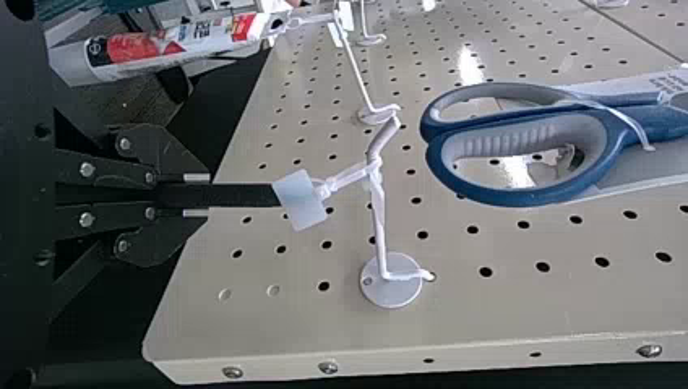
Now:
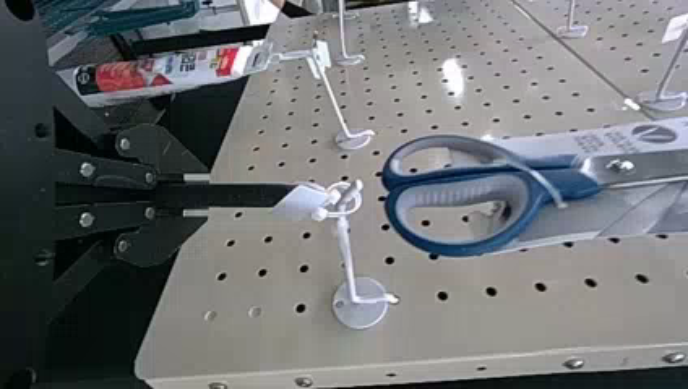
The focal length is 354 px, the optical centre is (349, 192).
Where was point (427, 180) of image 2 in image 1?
[476, 125]
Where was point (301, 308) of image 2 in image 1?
[324, 286]
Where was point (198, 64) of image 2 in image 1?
[213, 30]
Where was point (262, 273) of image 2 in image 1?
[280, 249]
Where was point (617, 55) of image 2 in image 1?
[667, 22]
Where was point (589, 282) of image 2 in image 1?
[662, 256]
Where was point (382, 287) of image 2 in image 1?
[415, 263]
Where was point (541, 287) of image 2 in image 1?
[602, 262]
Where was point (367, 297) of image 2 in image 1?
[400, 273]
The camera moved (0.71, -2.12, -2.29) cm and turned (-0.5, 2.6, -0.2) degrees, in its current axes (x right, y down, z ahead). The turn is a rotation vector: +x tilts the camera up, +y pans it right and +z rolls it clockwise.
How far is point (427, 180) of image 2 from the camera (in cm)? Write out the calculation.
Same point in image 1: (476, 125)
Lens distortion: small
Corrected for the turn = (476, 125) rotated by (0.5, -2.6, 0.2) degrees = (459, 123)
Disparity in y = 123 - 180 = -57 px
Pixels from centre = 123 - 192 = -69 px
Depth = (focal length * move down - pixels from centre * move ahead) / disparity = (354 * (-2.12) - (-69) * (-2.29)) / (-57) = (-750.48 - 158.01) / (-57) = -908.49 / (-57) = 15.9 cm
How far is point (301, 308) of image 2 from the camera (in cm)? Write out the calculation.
Same point in image 1: (324, 286)
Lens distortion: small
Corrected for the turn = (324, 286) rotated by (0.5, -2.6, 0.2) degrees = (308, 283)
Disparity in y = 283 - 308 = -25 px
Pixels from centre = 283 - 192 = 91 px
Depth = (focal length * move down - pixels from centre * move ahead) / disparity = (354 * (-2.12) - 91 * (-2.29)) / (-25) = (-750.48 - (-208.39)) / (-25) = -542.09 / (-25) = 21.7 cm
